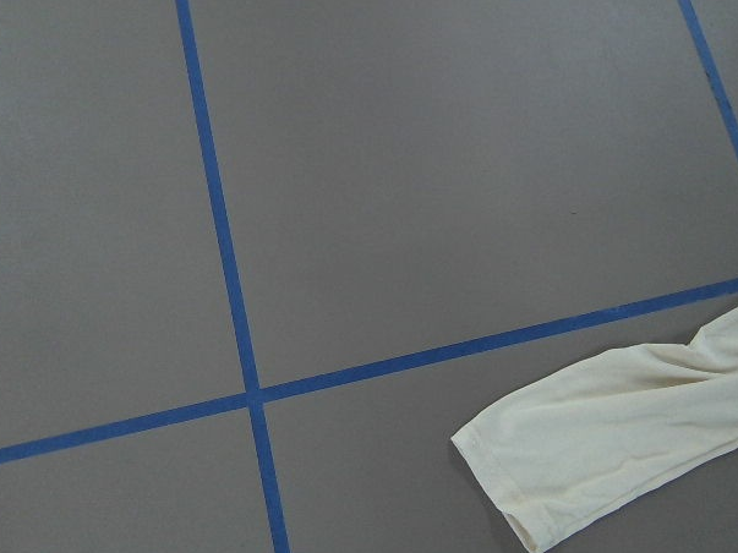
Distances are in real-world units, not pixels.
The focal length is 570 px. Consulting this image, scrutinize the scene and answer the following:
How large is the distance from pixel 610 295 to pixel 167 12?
1.329 ft

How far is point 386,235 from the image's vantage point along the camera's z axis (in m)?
0.42

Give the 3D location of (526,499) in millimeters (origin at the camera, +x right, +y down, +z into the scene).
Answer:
(105, 148, 377)

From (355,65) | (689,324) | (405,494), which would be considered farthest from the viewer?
(355,65)

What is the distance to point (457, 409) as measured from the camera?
0.40m

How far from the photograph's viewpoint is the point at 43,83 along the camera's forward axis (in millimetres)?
439

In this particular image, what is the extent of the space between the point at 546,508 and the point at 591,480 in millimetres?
39

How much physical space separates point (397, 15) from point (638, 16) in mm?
196

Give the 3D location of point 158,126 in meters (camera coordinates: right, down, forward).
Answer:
(-0.160, -0.114, 0.433)

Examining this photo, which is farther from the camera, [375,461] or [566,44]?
[566,44]

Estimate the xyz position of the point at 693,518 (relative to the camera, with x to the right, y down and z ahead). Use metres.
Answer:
(0.220, 0.164, 0.383)

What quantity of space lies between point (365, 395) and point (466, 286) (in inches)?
4.20

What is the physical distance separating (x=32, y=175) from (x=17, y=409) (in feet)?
0.56

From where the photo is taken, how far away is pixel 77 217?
16.47 inches

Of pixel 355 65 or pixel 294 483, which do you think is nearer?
pixel 294 483

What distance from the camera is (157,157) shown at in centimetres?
42.8

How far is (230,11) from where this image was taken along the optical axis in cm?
45.3

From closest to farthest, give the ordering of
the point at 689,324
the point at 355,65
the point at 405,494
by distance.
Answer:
the point at 405,494, the point at 689,324, the point at 355,65

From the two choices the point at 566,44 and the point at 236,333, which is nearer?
the point at 236,333

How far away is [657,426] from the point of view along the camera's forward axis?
389mm

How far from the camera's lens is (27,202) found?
42.0 cm

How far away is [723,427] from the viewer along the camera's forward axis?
1.282ft

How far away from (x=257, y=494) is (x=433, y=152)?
0.28 metres
